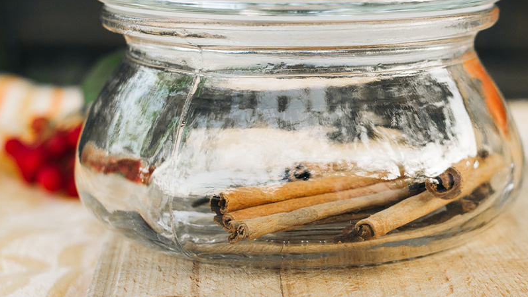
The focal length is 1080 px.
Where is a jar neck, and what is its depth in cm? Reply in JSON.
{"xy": [301, 58], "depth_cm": 33.6}
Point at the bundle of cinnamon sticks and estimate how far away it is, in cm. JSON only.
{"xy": [350, 199], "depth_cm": 33.6}
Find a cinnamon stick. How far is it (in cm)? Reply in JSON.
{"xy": [312, 215], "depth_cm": 33.6}
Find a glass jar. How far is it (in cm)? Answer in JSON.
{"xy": [299, 98], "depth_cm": 33.2}
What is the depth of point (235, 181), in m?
0.330
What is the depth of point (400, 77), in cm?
34.8
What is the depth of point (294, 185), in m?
0.331
